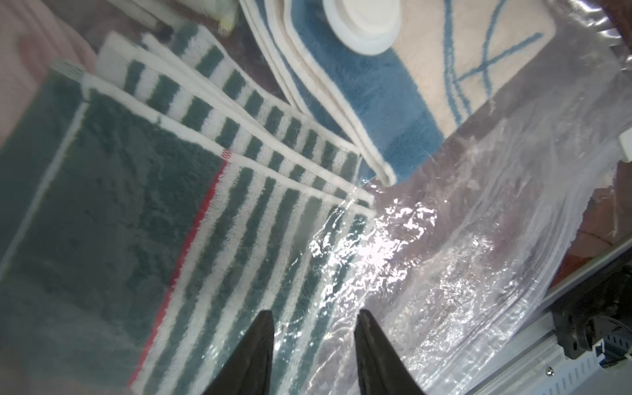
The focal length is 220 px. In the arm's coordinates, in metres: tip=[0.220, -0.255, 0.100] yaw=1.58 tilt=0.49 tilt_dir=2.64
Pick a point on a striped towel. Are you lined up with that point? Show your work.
Striped towel: at (400, 97)
Spot straight below the gripper: (287, 258)
Error right in the image: about 0.071 m
Error up in the image: about 0.109 m
Image right, in the arm's axes = (cos(yaw), sin(yaw)) = (cos(1.58), sin(1.58)) = (-0.009, 1.000)
Image up, in the arm's axes = (-sin(yaw), cos(yaw)) = (-1.000, -0.009)
Move = error right * image right + error up * image up = 0.071 * (-0.009, 1.000) + 0.109 * (-1.000, -0.009) = (-0.110, 0.070) m
New position = tip + move = (0.220, -0.255) + (-0.110, 0.070) = (0.110, -0.185) m
Length of the move = sqrt((-0.110)^2 + 0.070^2) = 0.130 m
Lined up (within 0.02 m)? 0.130 >= 0.02, so no
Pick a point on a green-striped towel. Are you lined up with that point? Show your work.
Green-striped towel: at (170, 88)
Spot straight below the gripper: (287, 258)
Error right in the image: about -0.063 m
Error up in the image: about 0.099 m
Image right, in the arm's axes = (cos(yaw), sin(yaw)) = (cos(1.58), sin(1.58)) = (-0.009, 1.000)
Image up, in the arm's axes = (-sin(yaw), cos(yaw)) = (-1.000, -0.009)
Move = error right * image right + error up * image up = -0.063 * (-0.009, 1.000) + 0.099 * (-1.000, -0.009) = (-0.098, -0.064) m
New position = tip + move = (0.220, -0.255) + (-0.098, -0.064) = (0.122, -0.319) m
Length of the move = sqrt((-0.098)^2 + (-0.064)^2) = 0.117 m
Lined up (within 0.02 m)? 0.117 >= 0.02, so no
